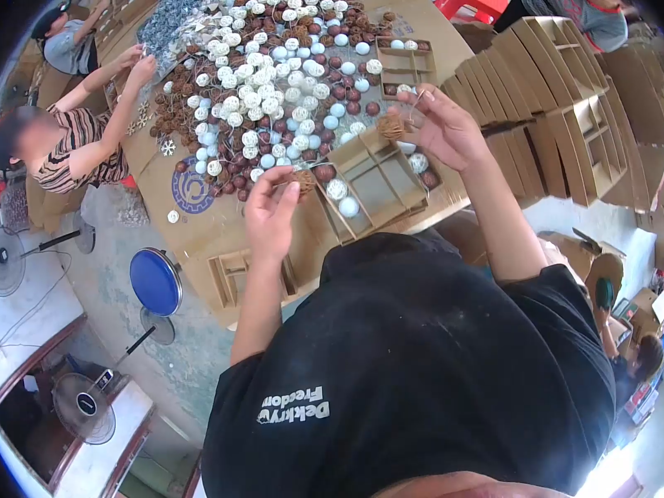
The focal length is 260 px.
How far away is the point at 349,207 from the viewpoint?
0.483m

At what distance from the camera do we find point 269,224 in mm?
333

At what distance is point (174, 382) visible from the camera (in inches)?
70.84

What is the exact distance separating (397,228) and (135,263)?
3.654 feet

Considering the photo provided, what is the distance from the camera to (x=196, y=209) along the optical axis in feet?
2.355

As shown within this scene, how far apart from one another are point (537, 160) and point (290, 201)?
0.499 m

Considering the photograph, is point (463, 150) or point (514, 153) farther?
point (514, 153)

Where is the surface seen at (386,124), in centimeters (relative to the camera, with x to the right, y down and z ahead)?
(6.9, -16.4, 30.1)

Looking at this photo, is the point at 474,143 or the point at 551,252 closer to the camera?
the point at 474,143

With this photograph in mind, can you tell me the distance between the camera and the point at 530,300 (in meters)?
0.229

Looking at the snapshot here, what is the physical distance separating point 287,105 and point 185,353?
6.511 ft

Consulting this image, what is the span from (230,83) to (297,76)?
6.93 inches

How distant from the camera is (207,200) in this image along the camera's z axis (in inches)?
27.92

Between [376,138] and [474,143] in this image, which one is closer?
[474,143]

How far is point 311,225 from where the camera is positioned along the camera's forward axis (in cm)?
71.2

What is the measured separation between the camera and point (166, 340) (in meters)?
1.670

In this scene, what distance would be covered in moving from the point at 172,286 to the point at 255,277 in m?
0.803

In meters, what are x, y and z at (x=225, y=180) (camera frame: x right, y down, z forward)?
(-0.308, -0.200, 0.676)

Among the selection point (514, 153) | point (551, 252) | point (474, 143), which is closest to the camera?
point (474, 143)

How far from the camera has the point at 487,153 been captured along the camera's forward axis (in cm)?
29.0

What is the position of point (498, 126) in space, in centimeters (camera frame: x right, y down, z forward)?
(37.8, -29.3, 44.9)

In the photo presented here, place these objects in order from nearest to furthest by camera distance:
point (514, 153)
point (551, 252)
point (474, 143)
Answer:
point (474, 143) → point (514, 153) → point (551, 252)

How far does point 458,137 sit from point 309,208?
0.479m
